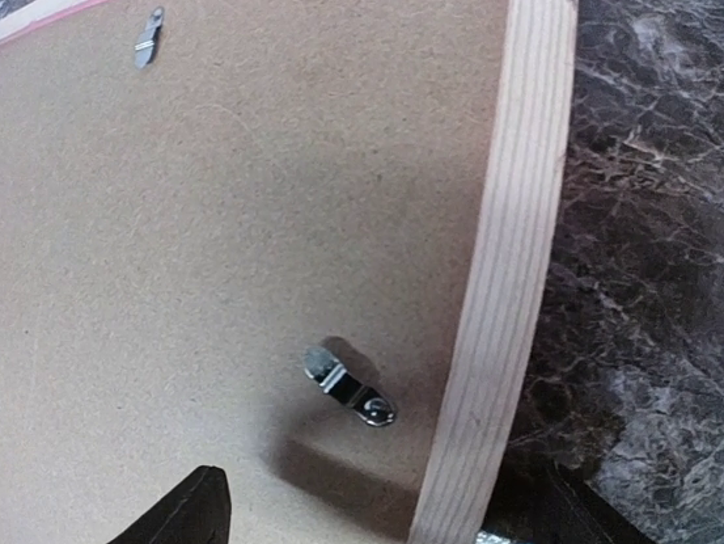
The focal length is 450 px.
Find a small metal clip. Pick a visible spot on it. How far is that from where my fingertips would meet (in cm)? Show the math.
Where the fingertips would meet: at (381, 493), depth ≈ 9.4 cm
Small metal clip: at (322, 366), depth ≈ 10.6 cm
Forward = object depth - fingertip depth = 10.6 - 9.4 = 1.2 cm
Right of the fingertips ≈ -1.4 cm
Down from the fingertips ≈ -2.8 cm
Straight-line distance = √(forward² + right² + down²) = √(1.2² + (-1.4)² + (-2.8)²) = 3.4 cm
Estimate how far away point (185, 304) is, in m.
0.122
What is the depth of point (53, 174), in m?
0.146
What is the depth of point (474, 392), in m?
0.093
